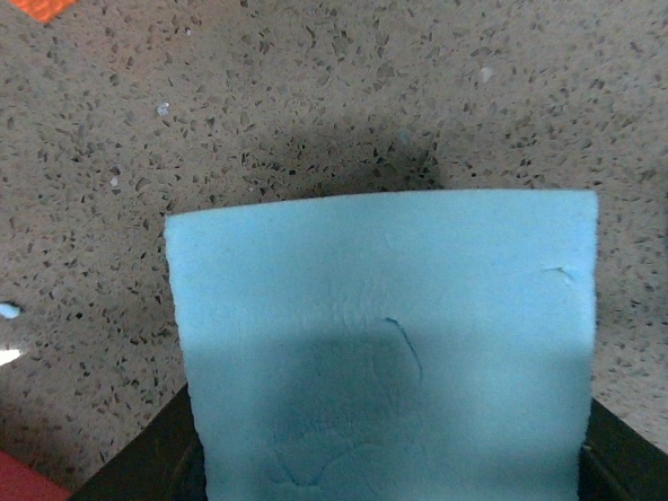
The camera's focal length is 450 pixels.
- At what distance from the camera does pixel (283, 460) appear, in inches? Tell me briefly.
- Measured from the camera, pixel (283, 460) is 2.6 in away.
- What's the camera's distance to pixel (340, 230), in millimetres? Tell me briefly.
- Relative to the camera, pixel (340, 230) sits at a depth of 64 mm.
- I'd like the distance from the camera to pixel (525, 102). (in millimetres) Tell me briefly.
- Pixel (525, 102) sits 133 mm from the camera.
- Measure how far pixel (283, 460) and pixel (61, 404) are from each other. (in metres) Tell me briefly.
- The 3D distance between pixel (283, 460) and pixel (61, 404) comes to 0.098 m.
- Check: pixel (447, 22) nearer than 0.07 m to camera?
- nope
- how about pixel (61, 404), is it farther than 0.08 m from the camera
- yep
